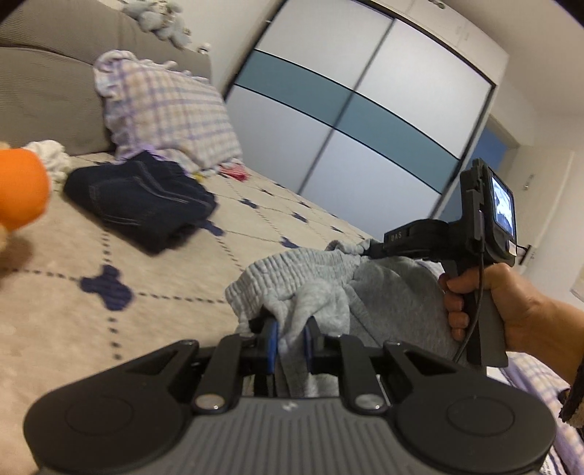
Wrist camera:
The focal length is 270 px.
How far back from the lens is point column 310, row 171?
1710mm.
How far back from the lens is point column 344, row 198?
1734mm.
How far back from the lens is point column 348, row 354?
86mm.
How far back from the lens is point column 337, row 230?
1031mm.
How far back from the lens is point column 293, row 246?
632mm.
